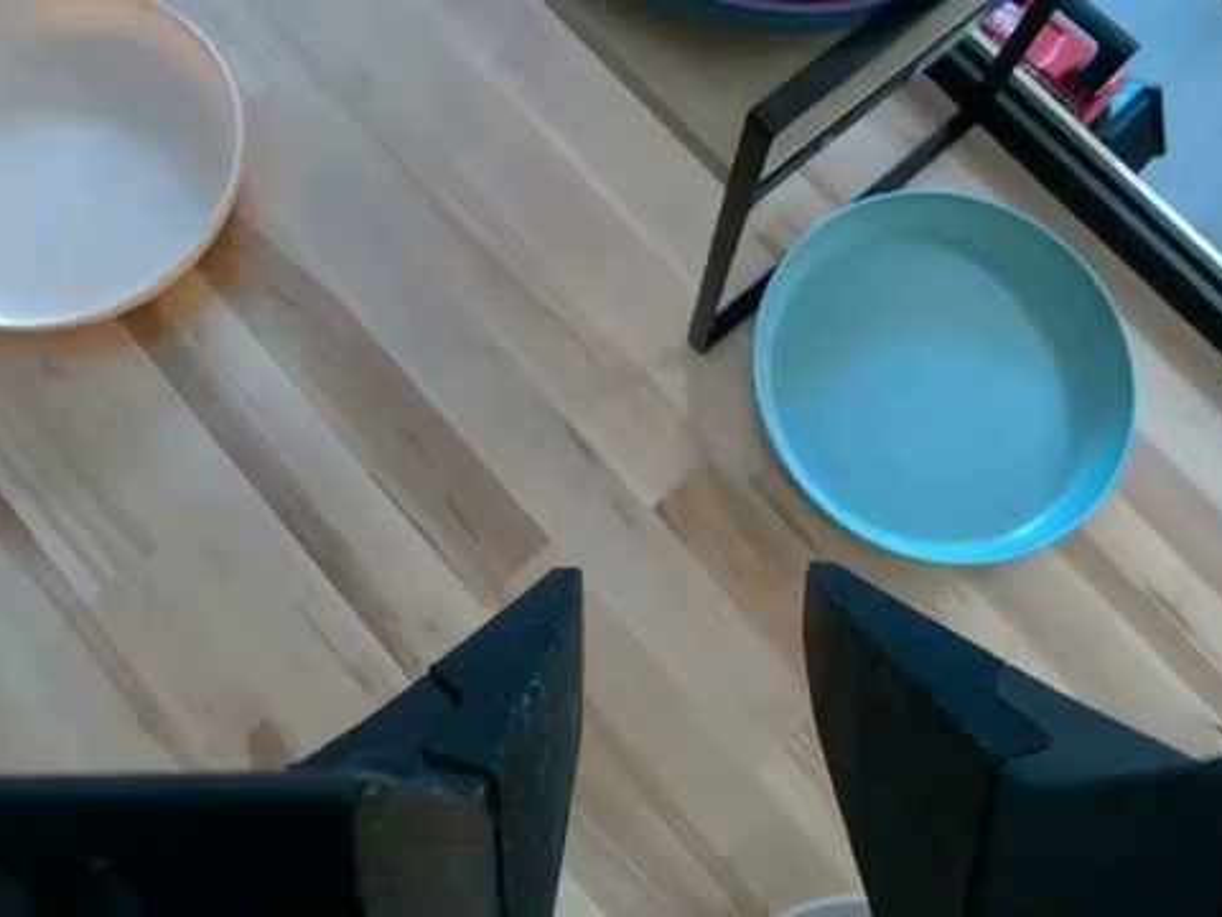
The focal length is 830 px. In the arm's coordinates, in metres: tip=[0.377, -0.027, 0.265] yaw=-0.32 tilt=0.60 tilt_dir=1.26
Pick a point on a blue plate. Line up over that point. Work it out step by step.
Blue plate: at (943, 360)
Spot straight below the gripper: (647, 646)
Gap right in the picture ≈ 0.149 m
Gap up in the picture ≈ 0.140 m
Picture right, in the arm's axes = (cos(yaw), sin(yaw)) = (cos(-0.32), sin(-0.32)) = (0.949, -0.315)
Picture up, in the arm's axes = (-sin(yaw), cos(yaw)) = (0.315, 0.949)
Move = gap right × picture right + gap up × picture up = 0.149 × (0.949, -0.315) + 0.140 × (0.315, 0.949) = (0.186, 0.086) m
New position = tip + move = (0.377, -0.027) + (0.186, 0.086) = (0.563, 0.059) m
Length of the move = √(0.186² + 0.086²) = 0.205 m
Lined up before the move (within 0.02 m)? 0.205 ≥ 0.02, so no
